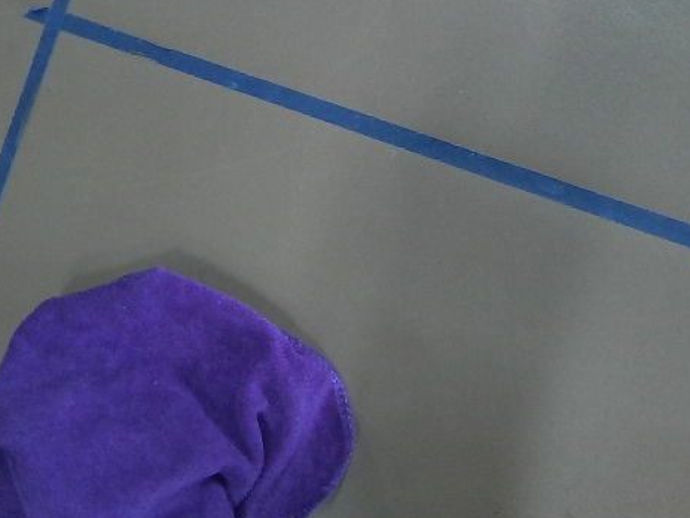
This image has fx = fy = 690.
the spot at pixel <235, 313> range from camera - 34.0 centimeters
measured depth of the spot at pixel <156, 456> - 32.7 centimeters
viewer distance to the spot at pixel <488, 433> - 32.2 centimeters
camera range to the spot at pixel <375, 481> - 33.9 centimeters
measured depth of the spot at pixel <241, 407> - 33.5 centimeters
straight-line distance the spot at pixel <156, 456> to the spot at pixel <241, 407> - 4.3 centimeters
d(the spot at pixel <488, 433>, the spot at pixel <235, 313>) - 13.3 centimeters
